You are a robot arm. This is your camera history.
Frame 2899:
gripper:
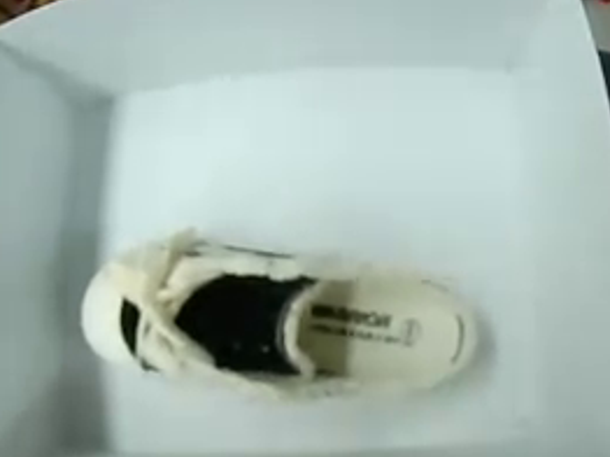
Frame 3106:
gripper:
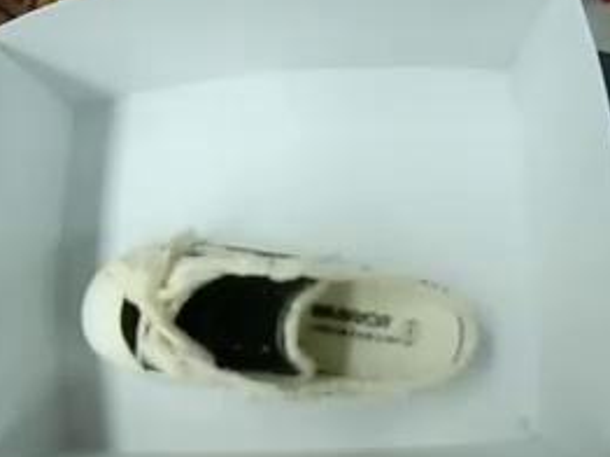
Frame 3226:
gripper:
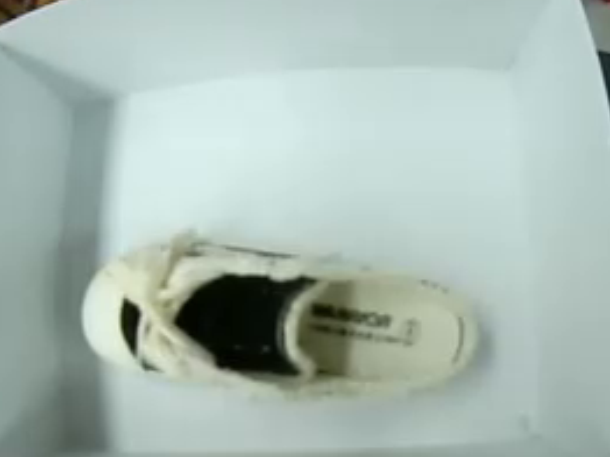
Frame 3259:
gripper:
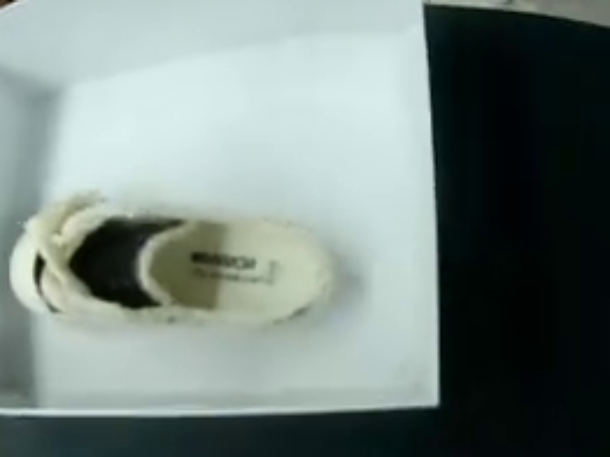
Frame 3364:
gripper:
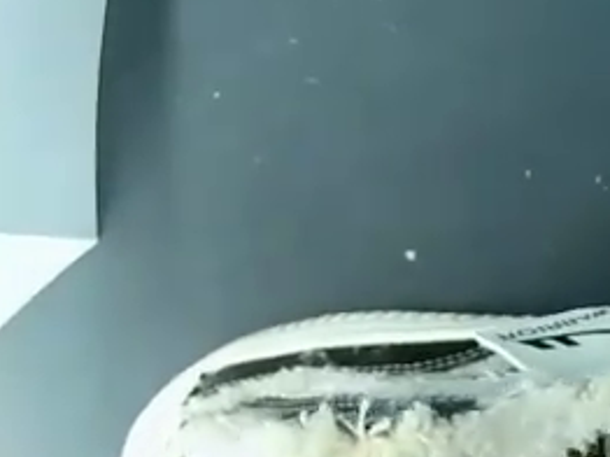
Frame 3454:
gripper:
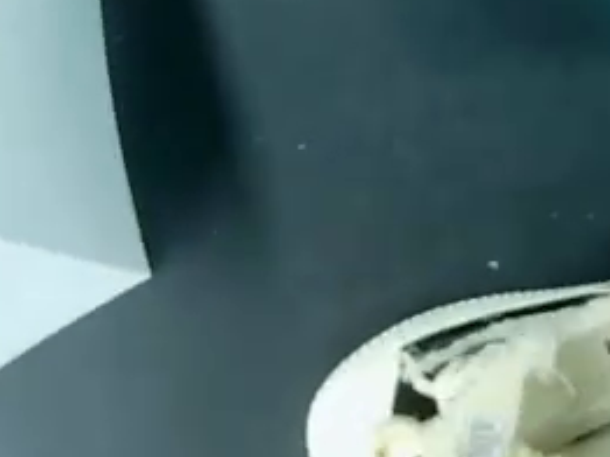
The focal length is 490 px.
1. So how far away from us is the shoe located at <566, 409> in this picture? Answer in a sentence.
I'd say 8.4 inches.
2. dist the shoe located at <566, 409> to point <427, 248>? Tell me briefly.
Close to 4.6 inches.
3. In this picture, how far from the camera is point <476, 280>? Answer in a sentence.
I'd estimate 10.2 inches.
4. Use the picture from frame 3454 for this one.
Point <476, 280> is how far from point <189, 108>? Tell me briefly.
roughly 8.4 inches
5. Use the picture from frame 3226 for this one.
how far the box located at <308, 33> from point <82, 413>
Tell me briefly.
Best guess: 13.1 inches.
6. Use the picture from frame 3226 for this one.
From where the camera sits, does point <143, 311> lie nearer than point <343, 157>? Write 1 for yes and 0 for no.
1
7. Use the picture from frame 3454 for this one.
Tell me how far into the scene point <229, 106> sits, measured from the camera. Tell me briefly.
12.4 inches from the camera.
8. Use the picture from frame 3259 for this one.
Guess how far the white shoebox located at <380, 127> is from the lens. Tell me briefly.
Depth: 14.8 inches.
